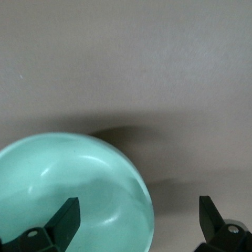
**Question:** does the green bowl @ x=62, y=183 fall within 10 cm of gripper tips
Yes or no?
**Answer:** yes

